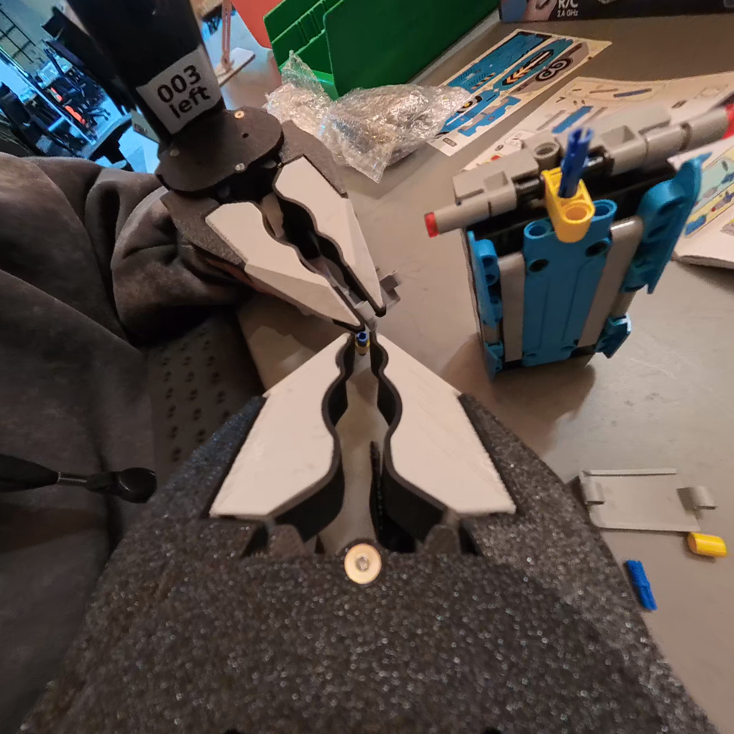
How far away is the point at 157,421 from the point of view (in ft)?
0.83

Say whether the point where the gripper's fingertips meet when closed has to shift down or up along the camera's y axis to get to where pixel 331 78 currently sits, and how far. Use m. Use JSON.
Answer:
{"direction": "up", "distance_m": 0.329}

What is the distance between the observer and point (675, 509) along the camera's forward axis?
12.7 cm

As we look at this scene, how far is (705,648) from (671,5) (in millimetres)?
449

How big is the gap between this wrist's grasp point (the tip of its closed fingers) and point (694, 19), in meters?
0.39

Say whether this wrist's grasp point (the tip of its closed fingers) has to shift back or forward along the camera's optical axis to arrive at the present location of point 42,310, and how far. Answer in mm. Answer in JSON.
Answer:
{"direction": "forward", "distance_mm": 99}

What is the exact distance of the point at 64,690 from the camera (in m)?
0.04

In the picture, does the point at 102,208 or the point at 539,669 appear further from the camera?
the point at 102,208

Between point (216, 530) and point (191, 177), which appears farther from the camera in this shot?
point (191, 177)

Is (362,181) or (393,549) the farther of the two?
(362,181)

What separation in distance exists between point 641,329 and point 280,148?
222 millimetres

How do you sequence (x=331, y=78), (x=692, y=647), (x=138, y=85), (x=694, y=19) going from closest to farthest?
(x=692, y=647), (x=138, y=85), (x=694, y=19), (x=331, y=78)

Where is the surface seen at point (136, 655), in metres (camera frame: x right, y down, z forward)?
(-0.031, 0.039, 0.042)

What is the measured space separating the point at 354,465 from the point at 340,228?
0.14 metres

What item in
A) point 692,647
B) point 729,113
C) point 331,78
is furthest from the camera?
point 331,78

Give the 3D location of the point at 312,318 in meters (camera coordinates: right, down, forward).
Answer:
(-0.048, -0.043, 0.269)

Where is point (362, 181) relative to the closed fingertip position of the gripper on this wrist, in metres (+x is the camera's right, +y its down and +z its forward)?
(-0.004, -0.187, 0.184)

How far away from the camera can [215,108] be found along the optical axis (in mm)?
181

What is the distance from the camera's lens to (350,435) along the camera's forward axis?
204 mm

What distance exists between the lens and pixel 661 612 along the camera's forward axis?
11.8cm

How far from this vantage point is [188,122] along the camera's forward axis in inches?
7.03

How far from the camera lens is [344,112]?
0.32m

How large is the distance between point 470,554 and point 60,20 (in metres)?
3.50

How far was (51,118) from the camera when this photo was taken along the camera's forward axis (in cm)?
348.6

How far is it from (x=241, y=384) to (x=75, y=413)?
152 mm

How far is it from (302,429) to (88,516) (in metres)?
0.25

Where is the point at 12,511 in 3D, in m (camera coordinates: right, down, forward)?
(-0.225, 0.092, 0.195)
